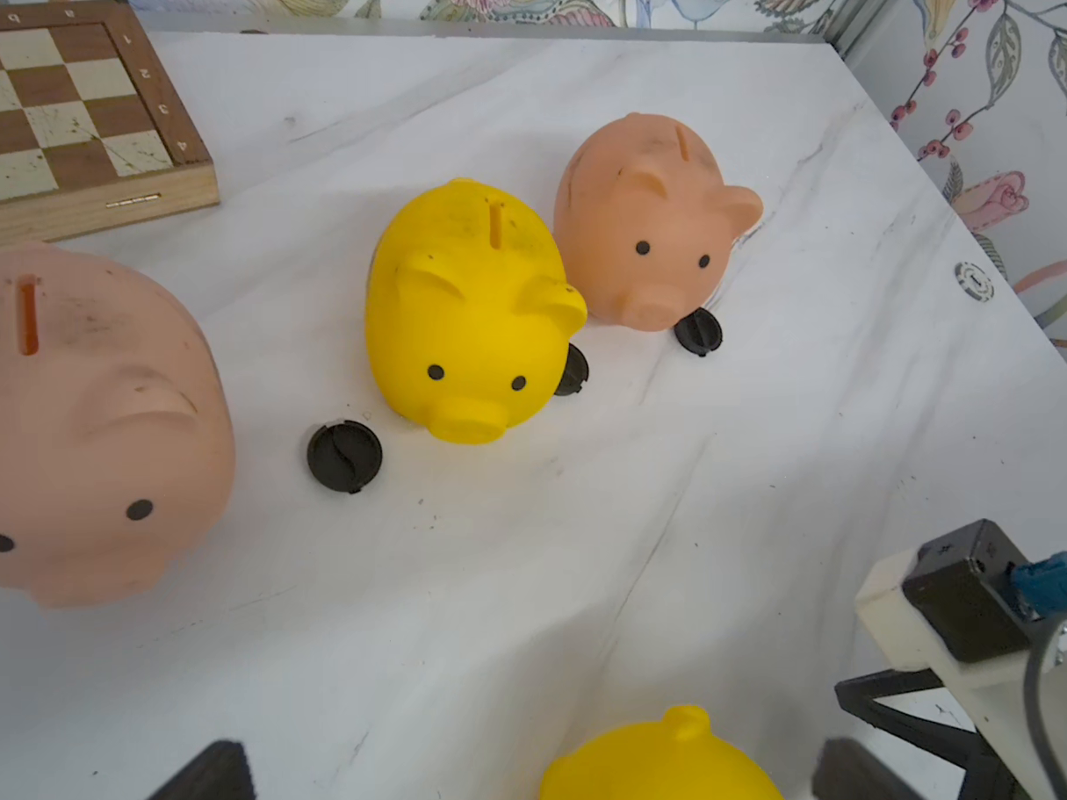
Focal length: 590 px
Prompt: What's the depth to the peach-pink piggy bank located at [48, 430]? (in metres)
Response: around 0.173 metres

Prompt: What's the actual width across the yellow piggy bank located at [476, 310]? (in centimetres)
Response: around 9.2 centimetres

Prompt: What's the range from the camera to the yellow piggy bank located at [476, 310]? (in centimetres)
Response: around 24.2 centimetres

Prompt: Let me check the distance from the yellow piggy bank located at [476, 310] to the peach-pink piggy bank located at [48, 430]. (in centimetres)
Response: around 14.5 centimetres

